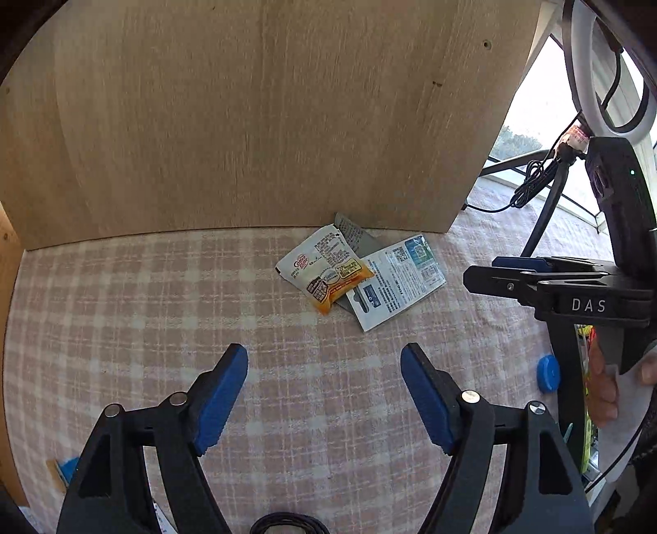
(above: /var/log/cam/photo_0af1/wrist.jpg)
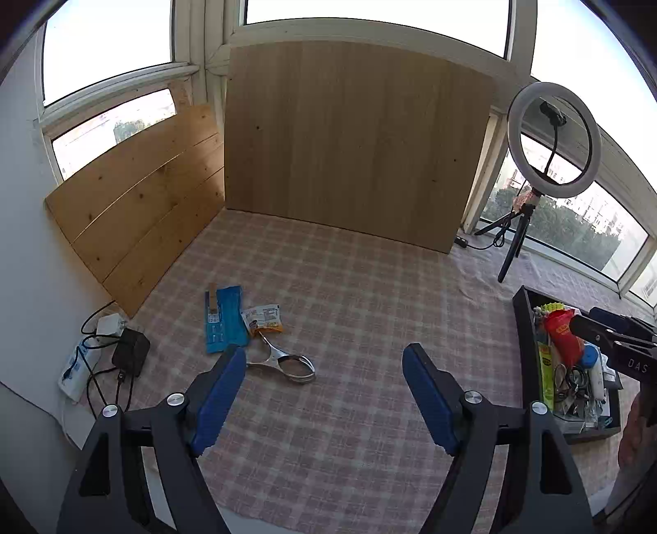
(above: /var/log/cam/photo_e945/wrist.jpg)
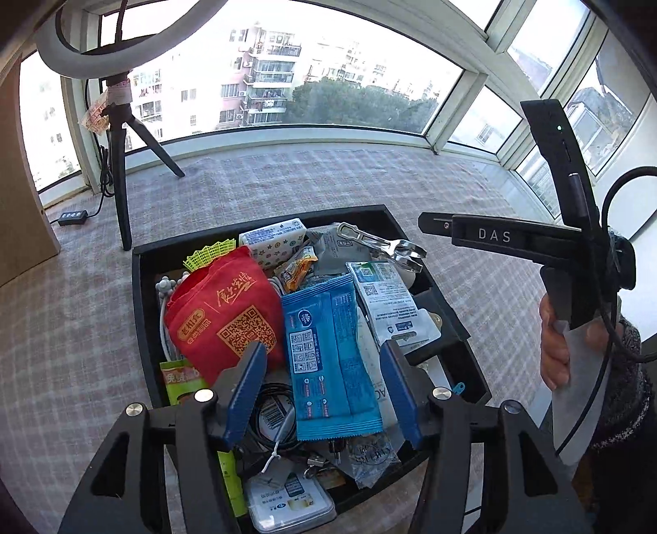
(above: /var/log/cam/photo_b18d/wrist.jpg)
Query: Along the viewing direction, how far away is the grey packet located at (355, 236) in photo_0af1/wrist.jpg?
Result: approx. 210 millimeters
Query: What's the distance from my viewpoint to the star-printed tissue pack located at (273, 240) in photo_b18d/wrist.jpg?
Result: approx. 264 millimeters
